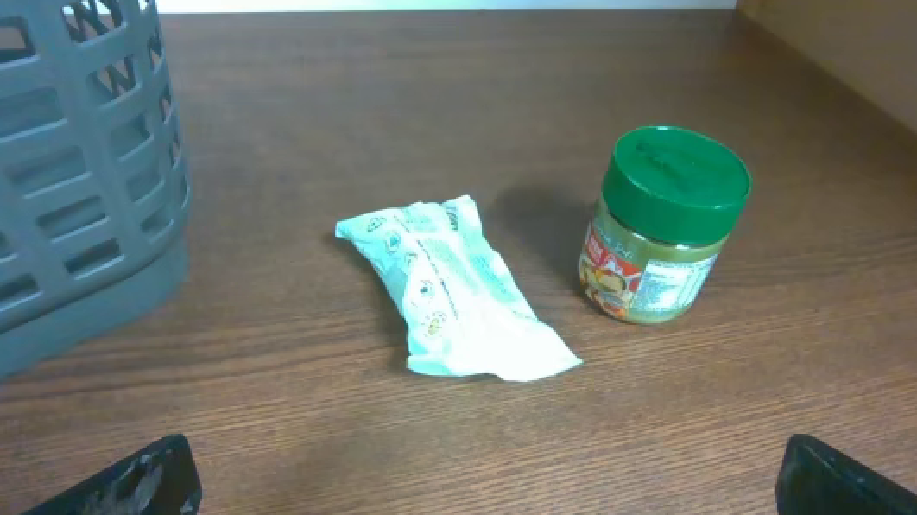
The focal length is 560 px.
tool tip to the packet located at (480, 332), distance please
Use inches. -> I'd put it at 6.2 inches.
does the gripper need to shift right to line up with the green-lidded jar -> yep
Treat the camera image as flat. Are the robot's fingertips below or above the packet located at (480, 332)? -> The robot's fingertips appear below the packet located at (480, 332) in the camera image.
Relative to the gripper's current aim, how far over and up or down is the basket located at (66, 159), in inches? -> Move the gripper 6.3 inches to the left and 0.7 inches up.
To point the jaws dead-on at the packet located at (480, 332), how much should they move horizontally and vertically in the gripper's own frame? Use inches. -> Aligning the claw with the packet located at (480, 332) in the gripper's frame takes 0.2 inches to the left and 2.5 inches down.
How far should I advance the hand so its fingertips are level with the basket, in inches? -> 5.2 inches from the fingertips.
